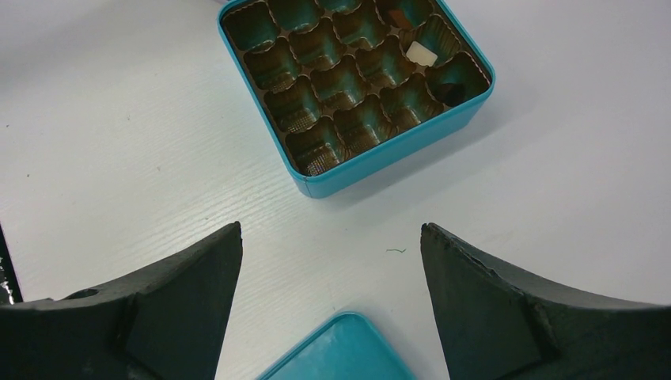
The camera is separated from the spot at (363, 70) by 32 centimetres.
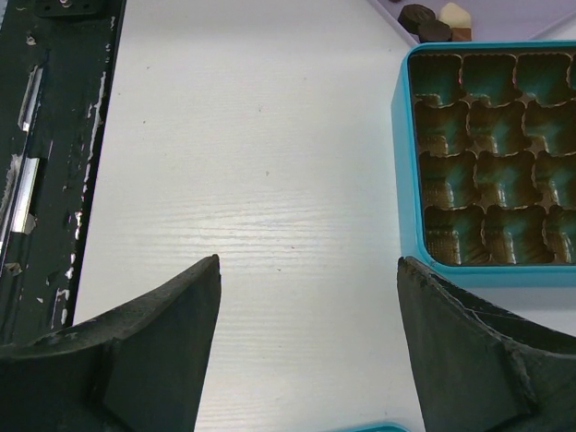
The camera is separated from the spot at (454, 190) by 31 centimetres.
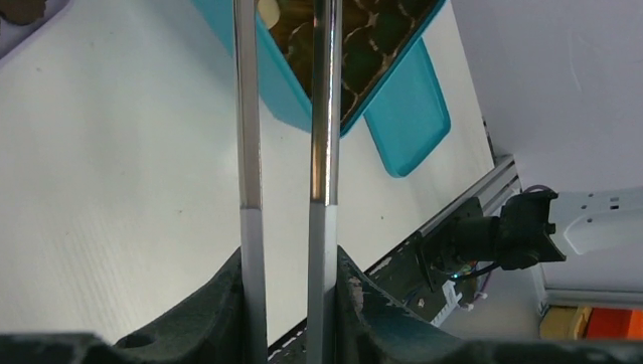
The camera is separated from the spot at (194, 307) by 9 centimetres.
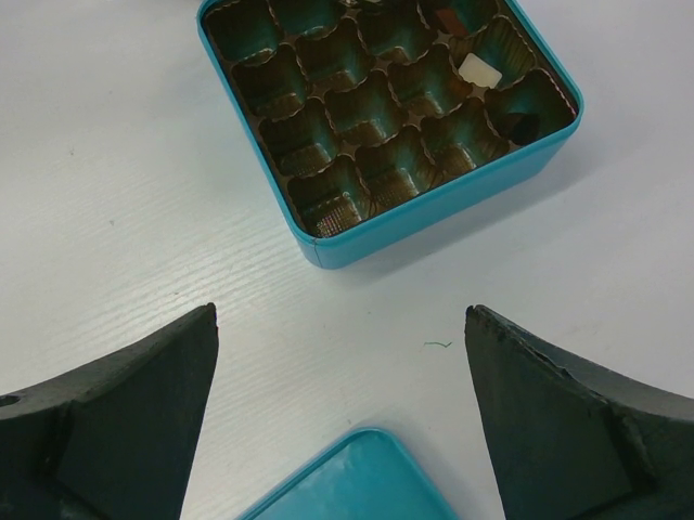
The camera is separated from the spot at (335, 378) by 29 centimetres.
